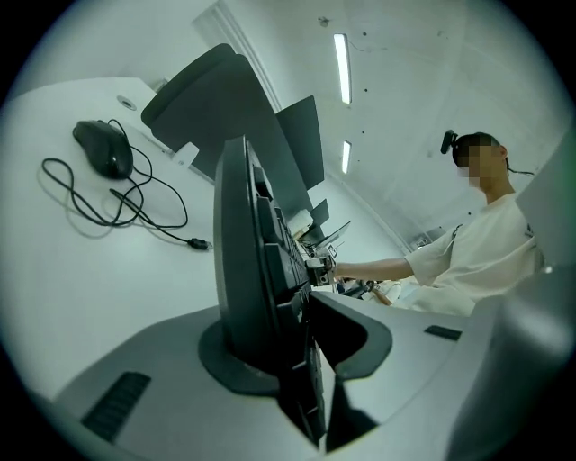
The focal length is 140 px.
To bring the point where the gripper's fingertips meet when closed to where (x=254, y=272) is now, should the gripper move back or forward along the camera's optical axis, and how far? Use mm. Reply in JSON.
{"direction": "back", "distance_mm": 59}

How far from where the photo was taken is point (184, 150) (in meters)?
0.22

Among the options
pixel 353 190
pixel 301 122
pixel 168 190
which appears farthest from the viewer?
pixel 353 190

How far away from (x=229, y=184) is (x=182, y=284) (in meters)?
0.12

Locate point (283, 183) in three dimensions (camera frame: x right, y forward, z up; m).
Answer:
(-0.027, 0.505, 0.168)

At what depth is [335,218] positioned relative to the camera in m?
4.49

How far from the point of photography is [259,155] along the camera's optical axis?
353mm

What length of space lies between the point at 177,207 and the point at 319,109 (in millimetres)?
4316

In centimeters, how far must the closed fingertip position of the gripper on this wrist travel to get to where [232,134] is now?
34.1

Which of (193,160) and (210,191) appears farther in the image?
(210,191)

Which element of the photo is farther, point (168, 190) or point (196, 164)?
point (196, 164)

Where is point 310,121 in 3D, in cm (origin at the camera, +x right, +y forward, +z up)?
(8.6, 47.3, 43.6)

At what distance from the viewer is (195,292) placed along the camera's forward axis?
122mm

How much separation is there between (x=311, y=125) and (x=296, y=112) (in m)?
0.10

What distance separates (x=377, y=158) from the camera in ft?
9.88

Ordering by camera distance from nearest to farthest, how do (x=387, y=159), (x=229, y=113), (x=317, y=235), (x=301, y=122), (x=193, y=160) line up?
(x=229, y=113) < (x=193, y=160) < (x=301, y=122) < (x=317, y=235) < (x=387, y=159)

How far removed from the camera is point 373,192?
4108mm

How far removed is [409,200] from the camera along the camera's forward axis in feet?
9.79

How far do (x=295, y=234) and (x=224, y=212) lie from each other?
2.042 feet

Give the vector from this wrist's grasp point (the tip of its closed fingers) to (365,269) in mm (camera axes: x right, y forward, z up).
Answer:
(275, 348, -106)

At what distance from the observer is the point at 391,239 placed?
3.96 metres

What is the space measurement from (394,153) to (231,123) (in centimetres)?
367.3

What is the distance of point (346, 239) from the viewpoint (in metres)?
4.24

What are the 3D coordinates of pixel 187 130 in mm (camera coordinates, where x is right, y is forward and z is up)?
(-207, 201, 197)

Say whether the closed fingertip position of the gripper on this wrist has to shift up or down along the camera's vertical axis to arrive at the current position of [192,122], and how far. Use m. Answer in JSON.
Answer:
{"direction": "up", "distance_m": 0.262}

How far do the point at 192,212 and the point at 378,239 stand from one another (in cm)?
496.5

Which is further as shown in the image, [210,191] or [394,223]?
[394,223]
